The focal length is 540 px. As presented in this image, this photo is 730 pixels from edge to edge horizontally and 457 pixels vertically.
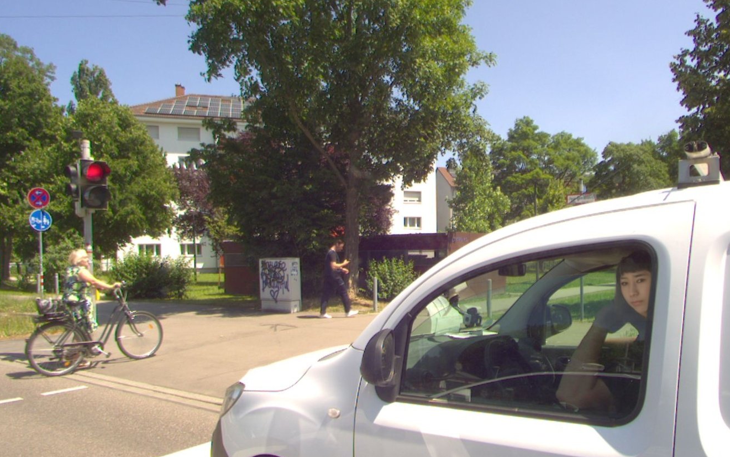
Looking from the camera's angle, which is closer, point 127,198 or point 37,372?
point 37,372

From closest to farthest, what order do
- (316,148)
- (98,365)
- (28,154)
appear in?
1. (98,365)
2. (316,148)
3. (28,154)

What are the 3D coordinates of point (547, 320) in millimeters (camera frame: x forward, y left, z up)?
(3180, -1111, -530)

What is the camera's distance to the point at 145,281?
20.4 metres

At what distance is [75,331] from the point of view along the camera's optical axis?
8092 millimetres

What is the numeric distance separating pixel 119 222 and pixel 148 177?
2.91 meters

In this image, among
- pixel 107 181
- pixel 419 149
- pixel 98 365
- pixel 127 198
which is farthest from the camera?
pixel 127 198

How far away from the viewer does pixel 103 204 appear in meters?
9.04

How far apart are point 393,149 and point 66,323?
9866mm

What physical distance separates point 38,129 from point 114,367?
112 ft

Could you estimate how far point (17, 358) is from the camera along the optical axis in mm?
9121

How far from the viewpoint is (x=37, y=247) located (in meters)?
31.8

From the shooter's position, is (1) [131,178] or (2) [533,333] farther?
(1) [131,178]

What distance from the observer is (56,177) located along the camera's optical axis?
29.7 m

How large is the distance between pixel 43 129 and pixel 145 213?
10.9 metres

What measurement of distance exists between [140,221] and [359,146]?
61.6 ft

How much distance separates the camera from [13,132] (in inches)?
1367

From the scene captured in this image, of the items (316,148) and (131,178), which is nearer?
(316,148)

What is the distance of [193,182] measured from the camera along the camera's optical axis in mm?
37930

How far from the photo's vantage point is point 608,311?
1.73 meters

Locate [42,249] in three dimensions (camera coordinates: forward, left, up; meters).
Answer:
(31.80, 17.71, -1.16)

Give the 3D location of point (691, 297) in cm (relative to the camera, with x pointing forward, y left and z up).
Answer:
(143, -91, -18)

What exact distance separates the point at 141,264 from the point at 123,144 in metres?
13.1
